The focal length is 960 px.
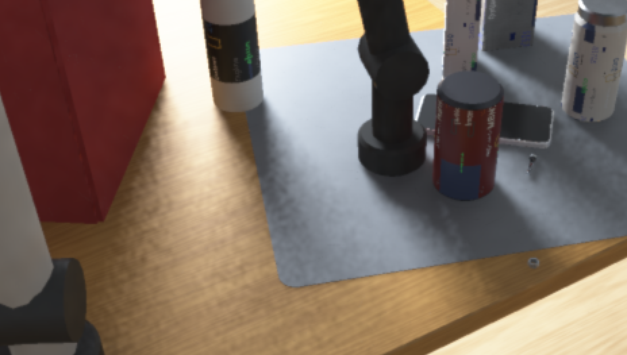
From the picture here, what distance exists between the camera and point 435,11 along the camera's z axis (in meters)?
1.294

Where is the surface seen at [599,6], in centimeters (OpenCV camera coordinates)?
(30.4, -18.3, 100.7)

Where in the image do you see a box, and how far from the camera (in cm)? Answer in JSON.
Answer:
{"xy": [462, 0], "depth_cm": 105.7}

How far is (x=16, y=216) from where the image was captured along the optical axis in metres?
0.695

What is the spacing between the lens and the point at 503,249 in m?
0.925

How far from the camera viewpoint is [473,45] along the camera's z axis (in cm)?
109.1

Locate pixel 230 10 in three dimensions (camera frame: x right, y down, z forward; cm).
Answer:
(-8.8, -17.9, 104.3)

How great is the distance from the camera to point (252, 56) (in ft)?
3.577

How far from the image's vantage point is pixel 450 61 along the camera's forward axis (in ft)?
3.635

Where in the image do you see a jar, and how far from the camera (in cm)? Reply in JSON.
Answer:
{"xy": [596, 56], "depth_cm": 102.1}

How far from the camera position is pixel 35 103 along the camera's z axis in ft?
2.936

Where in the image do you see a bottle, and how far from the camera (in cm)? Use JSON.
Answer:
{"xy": [229, 18], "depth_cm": 104.8}

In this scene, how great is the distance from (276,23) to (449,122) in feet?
1.399

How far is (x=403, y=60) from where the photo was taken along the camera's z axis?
0.934m

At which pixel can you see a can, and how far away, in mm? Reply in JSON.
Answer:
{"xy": [466, 135], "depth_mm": 927}
